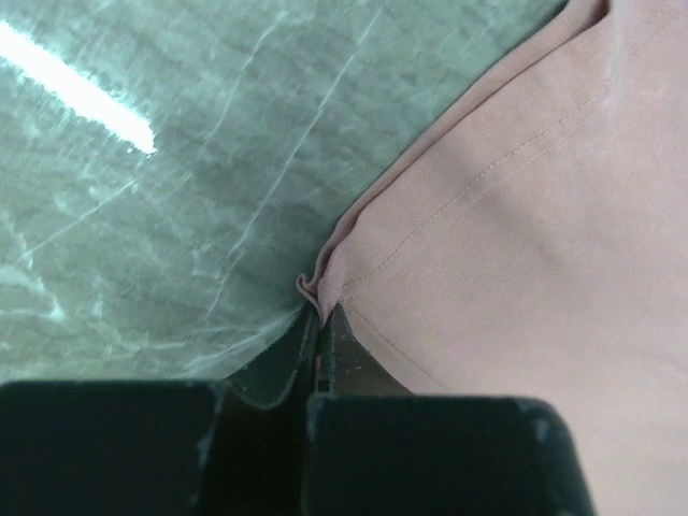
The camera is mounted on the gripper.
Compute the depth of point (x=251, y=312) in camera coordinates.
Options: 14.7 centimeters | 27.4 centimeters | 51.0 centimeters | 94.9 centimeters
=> 14.7 centimeters
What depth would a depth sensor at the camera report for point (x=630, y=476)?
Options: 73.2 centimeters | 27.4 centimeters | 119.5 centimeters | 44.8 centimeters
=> 27.4 centimeters
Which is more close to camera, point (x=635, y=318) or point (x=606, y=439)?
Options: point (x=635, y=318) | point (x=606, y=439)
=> point (x=635, y=318)
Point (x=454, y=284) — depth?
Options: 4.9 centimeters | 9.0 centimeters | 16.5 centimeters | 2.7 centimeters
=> 16.5 centimeters
